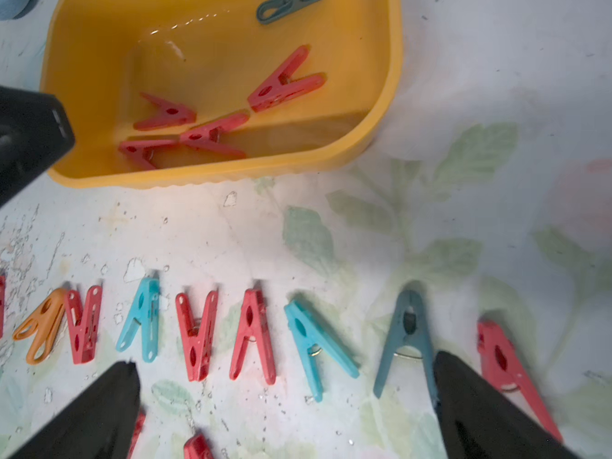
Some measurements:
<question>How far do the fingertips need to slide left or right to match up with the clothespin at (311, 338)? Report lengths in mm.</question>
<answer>Right 20mm</answer>
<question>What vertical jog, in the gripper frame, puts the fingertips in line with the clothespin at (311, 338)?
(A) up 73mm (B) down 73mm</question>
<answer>B</answer>
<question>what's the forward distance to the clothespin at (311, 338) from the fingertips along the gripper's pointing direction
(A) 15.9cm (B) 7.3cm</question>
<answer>B</answer>
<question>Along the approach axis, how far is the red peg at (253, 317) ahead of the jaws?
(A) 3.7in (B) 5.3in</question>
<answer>A</answer>
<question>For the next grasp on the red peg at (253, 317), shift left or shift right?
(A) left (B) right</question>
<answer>A</answer>
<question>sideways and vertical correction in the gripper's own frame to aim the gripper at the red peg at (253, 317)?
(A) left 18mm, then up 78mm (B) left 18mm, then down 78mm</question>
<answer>B</answer>
